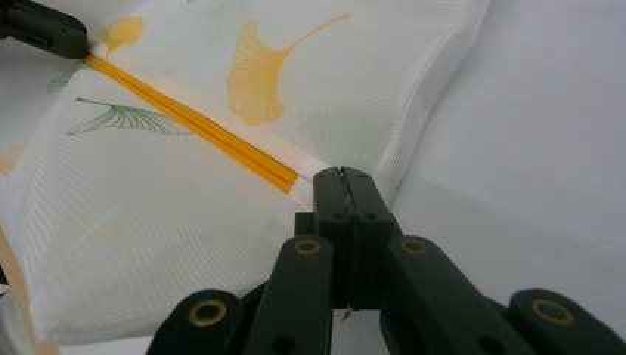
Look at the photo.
### How far back from the lens is pixel (356, 71)?
a) 0.013 m
b) 0.027 m
c) 0.123 m
d) 0.057 m
c

### Which is the far one, pixel (140, 172) or pixel (589, 219)?
a) pixel (589, 219)
b) pixel (140, 172)
b

### Report the depth value at pixel (188, 195).
a) 0.059 m
b) 0.128 m
b

